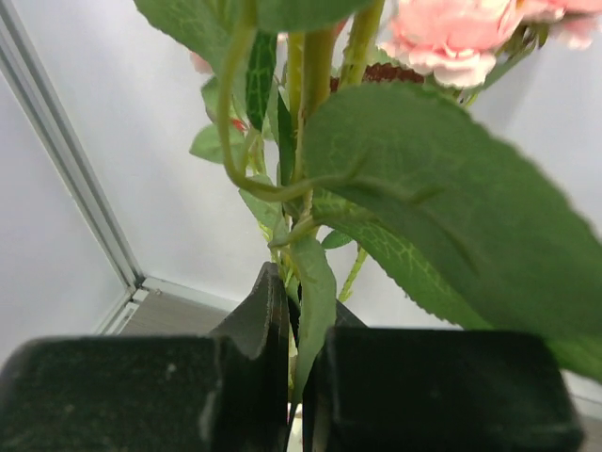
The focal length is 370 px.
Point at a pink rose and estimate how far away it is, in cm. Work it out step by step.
Pixel: (446, 38)
Opposite edges: (385, 43), (501, 43)
Apparent size = 501 - 385 = 116 px
True size: about 5.9 cm
Distance = focal length * true size / apparent size = 370 * 5.9 / 116 = 18.8 cm
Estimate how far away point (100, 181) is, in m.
0.540
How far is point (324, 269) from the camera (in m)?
0.105
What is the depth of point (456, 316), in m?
0.082
